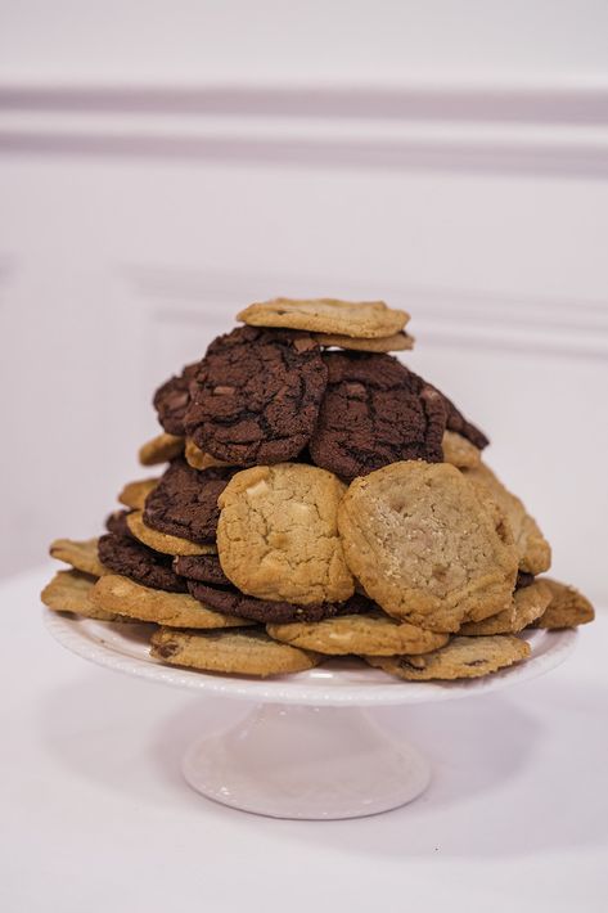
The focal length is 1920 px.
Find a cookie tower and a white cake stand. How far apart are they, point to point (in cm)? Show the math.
Cookie tower: pixel (316, 515), depth ~ 91.9 cm
White cake stand: pixel (300, 725), depth ~ 98.5 cm
Gap across the image ~ 11.1 cm
Depth gap = 98.5 - 91.9 = 6.6 cm
Distance = sqrt(gap across the image**2 + depth gap**2) = sqrt(11.1**2 + 6.6**2) = 12.9 cm
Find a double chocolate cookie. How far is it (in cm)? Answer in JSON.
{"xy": [271, 607], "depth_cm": 89.7}
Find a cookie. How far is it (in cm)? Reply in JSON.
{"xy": [428, 545], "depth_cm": 91.0}
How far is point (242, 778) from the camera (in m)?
0.96
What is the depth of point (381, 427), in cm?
94.9
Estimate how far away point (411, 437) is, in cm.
95.1
